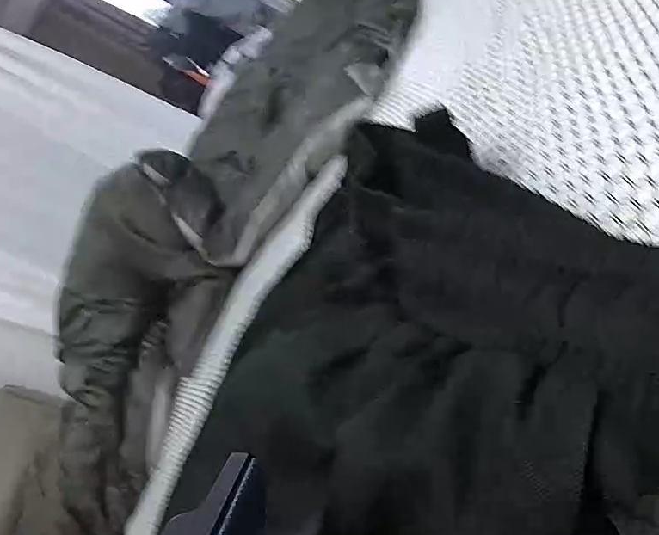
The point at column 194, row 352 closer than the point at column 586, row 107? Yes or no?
no
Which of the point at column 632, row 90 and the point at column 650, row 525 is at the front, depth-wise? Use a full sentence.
For the point at column 632, row 90 versus the point at column 650, row 525, closer to the camera is the point at column 650, row 525.
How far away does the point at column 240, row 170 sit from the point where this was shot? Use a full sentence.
The range from the camera to the point at column 240, row 170 is 918 mm.
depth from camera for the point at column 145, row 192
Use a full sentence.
From the viewpoint of this photo, the point at column 145, row 192 is 916 mm away.
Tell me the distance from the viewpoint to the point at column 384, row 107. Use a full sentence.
Looking through the camera, the point at column 384, row 107 is about 561 mm away.
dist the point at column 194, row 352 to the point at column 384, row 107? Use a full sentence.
The straight-line distance between the point at column 194, row 352 and the point at column 384, row 107 is 517 mm.
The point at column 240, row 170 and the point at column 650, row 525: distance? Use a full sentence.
Going straight from the point at column 240, row 170 to the point at column 650, row 525 covers 865 mm.
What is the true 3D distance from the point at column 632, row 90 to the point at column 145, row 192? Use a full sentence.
The distance separating the point at column 632, row 90 and the point at column 145, row 192 is roughly 853 mm.
